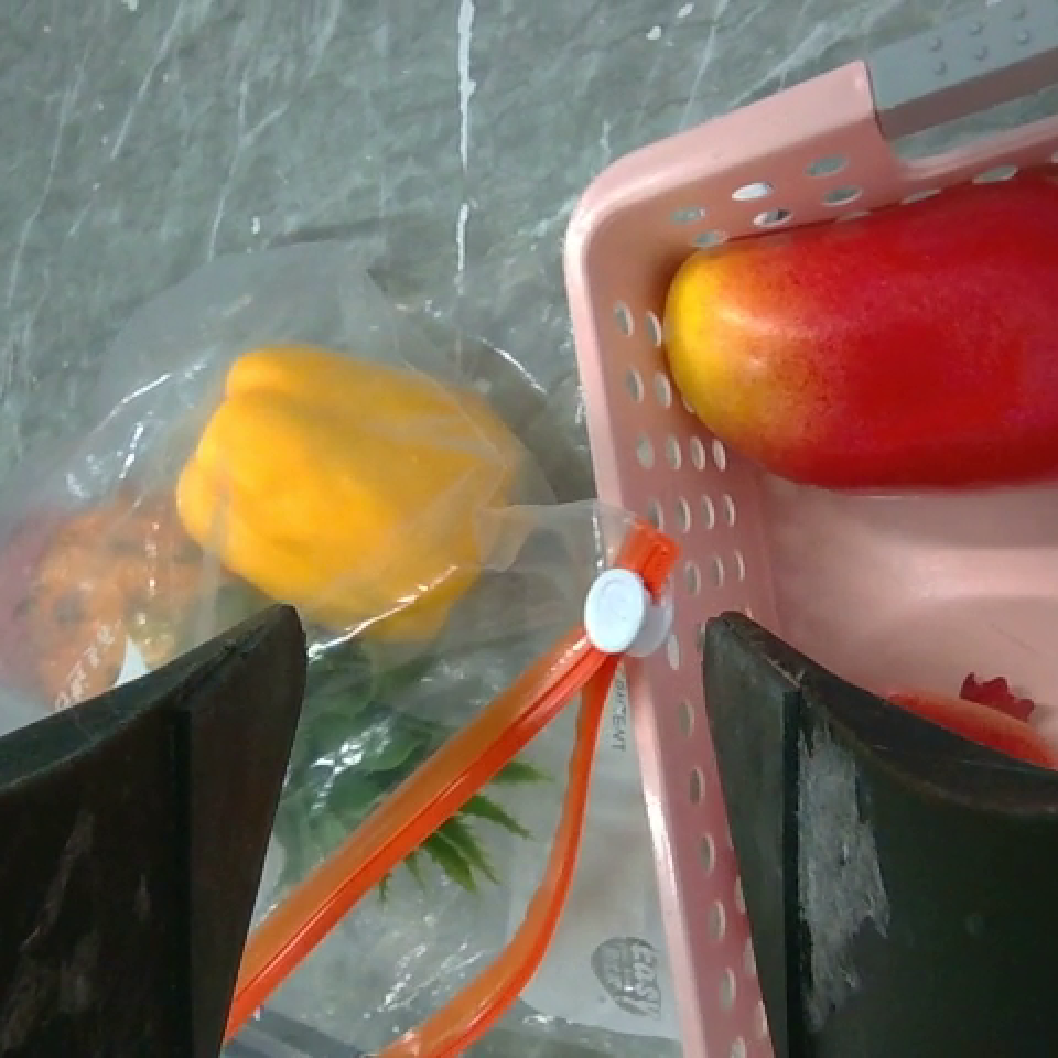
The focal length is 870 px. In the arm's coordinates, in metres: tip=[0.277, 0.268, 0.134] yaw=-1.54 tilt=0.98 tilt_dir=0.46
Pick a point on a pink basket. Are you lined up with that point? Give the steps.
Pink basket: pixel (1037, 585)
Where the gripper would land if lowered vertically: (573, 609)
Offset right in the picture ≈ 0.076 m
Offset up in the picture ≈ 0.001 m
Picture right, in the arm's axes = (cos(yaw), sin(yaw)) = (cos(-1.54), sin(-1.54)) = (0.031, -1.000)
Picture up, in the arm's axes = (-sin(yaw), cos(yaw)) = (1.000, 0.031)
Move = offset right * picture right + offset up * picture up = 0.076 * (0.031, -1.000) + 0.001 * (1.000, 0.031) = (0.003, -0.076) m
Goal = tip + move = (0.277, 0.268) + (0.003, -0.076) = (0.280, 0.192) m
Length of the move = sqrt(0.003^2 + (-0.076)^2) = 0.076 m
Lined up (within 0.02 m)? 0.076 >= 0.02, so no
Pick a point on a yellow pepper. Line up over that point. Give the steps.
Yellow pepper: pixel (340, 474)
Where the gripper would land if lowered vertically: (573, 609)
Offset right in the picture ≈ -0.069 m
Offset up in the picture ≈ 0.026 m
Picture right, in the arm's axes = (cos(yaw), sin(yaw)) = (cos(-1.54), sin(-1.54)) = (0.031, -1.000)
Picture up, in the arm's axes = (-sin(yaw), cos(yaw)) = (1.000, 0.031)
Move = offset right * picture right + offset up * picture up = -0.069 * (0.031, -1.000) + 0.026 * (1.000, 0.031) = (0.024, 0.070) m
Goal = tip + move = (0.277, 0.268) + (0.024, 0.070) = (0.301, 0.338) m
Length of the move = sqrt(0.024^2 + 0.070^2) = 0.074 m
Lined up before moving (within 0.02 m)? 0.074 >= 0.02, so no
